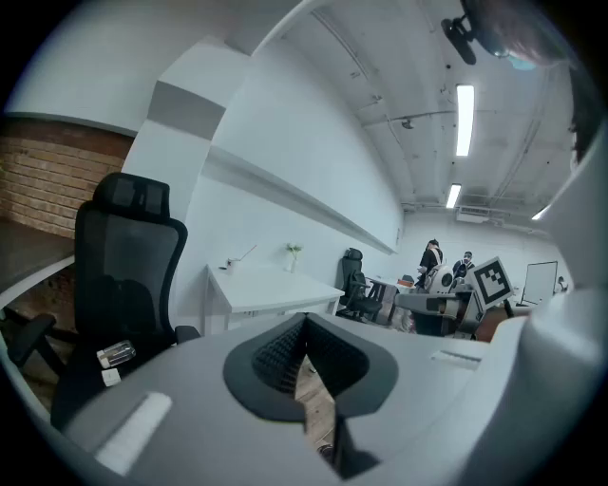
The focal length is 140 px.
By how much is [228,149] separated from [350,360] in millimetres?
1035

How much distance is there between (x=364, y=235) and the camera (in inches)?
102.09

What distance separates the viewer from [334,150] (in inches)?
57.09

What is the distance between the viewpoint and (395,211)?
11.998 ft

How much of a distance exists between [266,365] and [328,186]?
153.3 cm

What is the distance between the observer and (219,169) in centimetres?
84.3

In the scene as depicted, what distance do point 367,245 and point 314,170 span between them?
2.005 m

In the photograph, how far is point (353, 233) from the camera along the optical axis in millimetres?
2276

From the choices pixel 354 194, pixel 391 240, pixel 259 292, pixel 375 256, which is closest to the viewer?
pixel 259 292

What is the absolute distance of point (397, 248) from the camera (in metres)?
4.255

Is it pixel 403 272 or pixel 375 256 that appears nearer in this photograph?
pixel 375 256

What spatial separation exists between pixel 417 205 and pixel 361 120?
11.894 feet

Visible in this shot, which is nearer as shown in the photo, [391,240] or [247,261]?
[247,261]

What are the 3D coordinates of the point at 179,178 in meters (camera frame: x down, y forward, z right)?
(-0.325, 0.554, -0.637)

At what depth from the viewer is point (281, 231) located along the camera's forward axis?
128.4 centimetres

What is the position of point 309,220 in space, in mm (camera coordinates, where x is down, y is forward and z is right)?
(-235, 1512, 50)

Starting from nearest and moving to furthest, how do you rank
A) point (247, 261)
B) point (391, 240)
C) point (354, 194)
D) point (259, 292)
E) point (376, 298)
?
point (259, 292) < point (247, 261) < point (354, 194) < point (376, 298) < point (391, 240)

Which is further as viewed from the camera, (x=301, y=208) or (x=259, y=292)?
(x=301, y=208)

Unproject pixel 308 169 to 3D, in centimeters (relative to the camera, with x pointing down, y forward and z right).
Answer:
(-65.9, 120.3, 3.3)

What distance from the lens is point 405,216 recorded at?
4554mm

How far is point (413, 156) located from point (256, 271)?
3681 millimetres

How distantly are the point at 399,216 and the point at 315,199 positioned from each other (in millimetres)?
4069

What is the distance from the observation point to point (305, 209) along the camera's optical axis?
4.775ft
